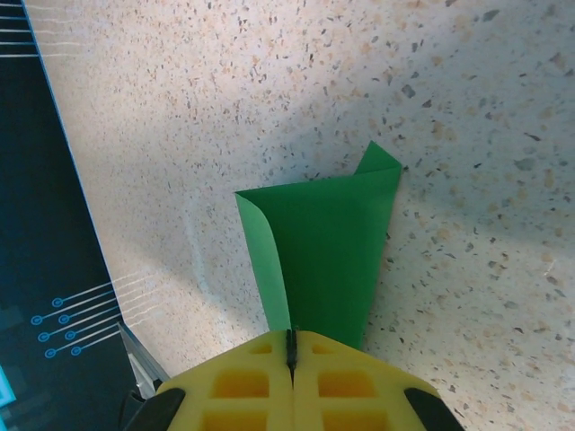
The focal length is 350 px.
- Is the spot at pixel x=129, y=193 further away from the camera than the spot at pixel x=111, y=43?
- yep
- Is the spot at pixel x=353, y=25 further away from the camera than the spot at pixel x=553, y=313?
- yep
- Is the spot at pixel x=63, y=214 further away from the camera than the spot at pixel x=450, y=267?
- yep
